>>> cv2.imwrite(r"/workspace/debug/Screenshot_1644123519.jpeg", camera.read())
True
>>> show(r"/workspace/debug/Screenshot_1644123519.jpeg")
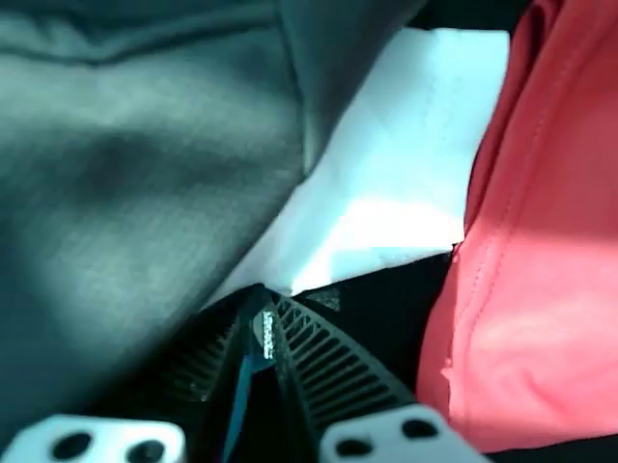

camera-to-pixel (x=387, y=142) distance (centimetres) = 12
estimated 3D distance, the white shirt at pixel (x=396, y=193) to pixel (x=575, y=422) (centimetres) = 12
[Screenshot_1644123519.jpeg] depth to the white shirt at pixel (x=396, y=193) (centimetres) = 12
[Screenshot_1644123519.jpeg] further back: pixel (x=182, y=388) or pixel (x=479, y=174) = pixel (x=479, y=174)
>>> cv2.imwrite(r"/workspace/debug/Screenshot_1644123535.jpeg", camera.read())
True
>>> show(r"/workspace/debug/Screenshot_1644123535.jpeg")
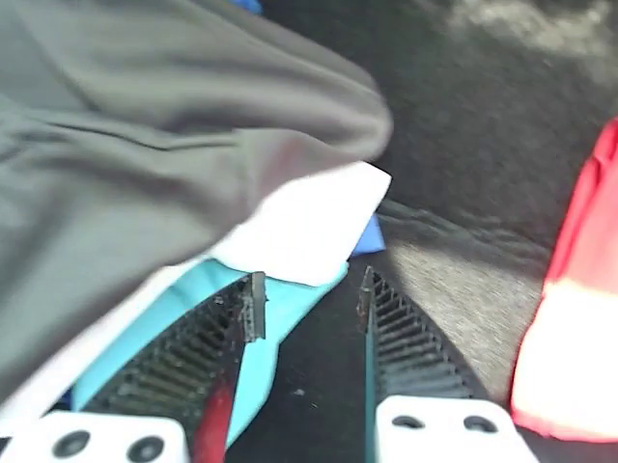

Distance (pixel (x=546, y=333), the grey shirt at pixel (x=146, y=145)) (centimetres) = 21
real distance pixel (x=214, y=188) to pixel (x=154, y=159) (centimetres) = 3
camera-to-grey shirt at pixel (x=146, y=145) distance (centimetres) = 20
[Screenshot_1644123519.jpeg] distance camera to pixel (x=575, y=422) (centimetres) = 16
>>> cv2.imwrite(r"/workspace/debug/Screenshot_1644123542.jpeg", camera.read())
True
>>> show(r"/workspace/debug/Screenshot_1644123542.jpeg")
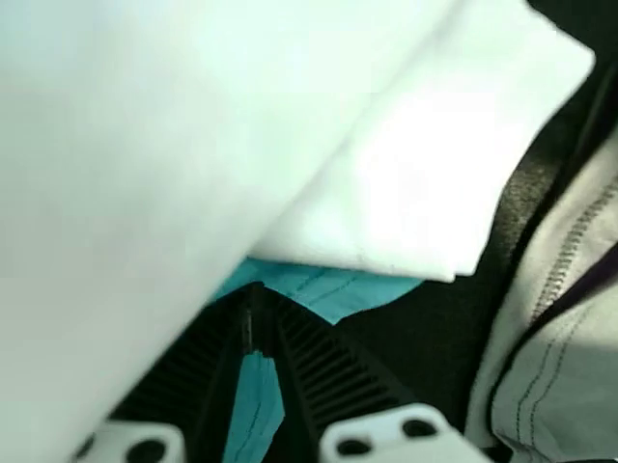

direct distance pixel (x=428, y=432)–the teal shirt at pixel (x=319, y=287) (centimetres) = 7
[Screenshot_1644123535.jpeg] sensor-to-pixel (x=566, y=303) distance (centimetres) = 22
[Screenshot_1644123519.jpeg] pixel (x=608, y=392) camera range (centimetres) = 16
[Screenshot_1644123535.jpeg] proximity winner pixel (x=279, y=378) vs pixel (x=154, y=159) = pixel (x=154, y=159)
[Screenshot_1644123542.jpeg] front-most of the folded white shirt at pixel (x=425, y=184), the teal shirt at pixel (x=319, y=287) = folded white shirt
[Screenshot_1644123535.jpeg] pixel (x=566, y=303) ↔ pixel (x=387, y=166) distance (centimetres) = 11
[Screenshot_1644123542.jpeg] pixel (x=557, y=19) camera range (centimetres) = 9
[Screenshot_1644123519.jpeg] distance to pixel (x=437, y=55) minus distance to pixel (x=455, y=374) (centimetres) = -4
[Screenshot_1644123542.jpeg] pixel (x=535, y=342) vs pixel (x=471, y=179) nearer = pixel (x=471, y=179)
